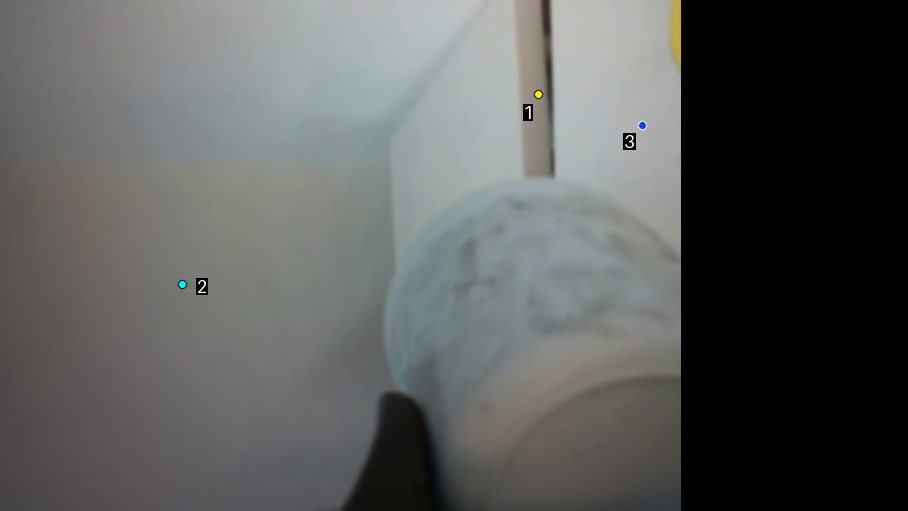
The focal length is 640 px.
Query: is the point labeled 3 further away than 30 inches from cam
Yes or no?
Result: no
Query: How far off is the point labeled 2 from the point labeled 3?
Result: about 26.6 inches
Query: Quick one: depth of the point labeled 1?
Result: about 22.1 inches
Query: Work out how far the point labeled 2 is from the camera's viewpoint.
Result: about 36.7 inches
